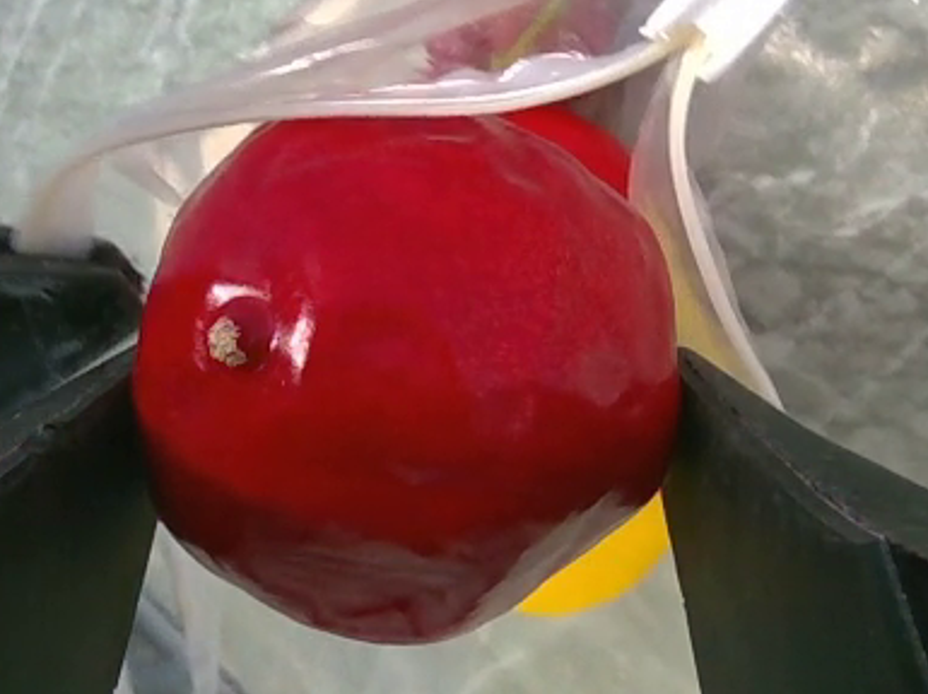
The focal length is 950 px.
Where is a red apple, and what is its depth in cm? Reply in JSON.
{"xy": [408, 377], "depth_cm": 10.3}
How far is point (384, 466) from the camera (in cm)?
10.4
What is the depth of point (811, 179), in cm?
27.9
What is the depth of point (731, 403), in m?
0.116
